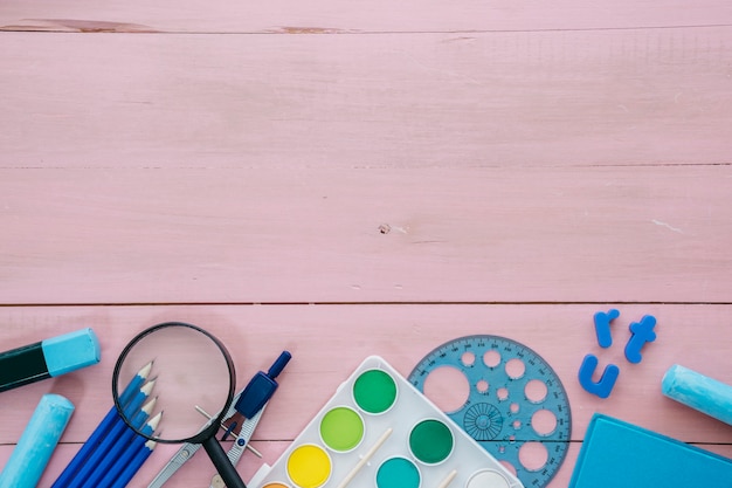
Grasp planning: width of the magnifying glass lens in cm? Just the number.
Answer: 7.4
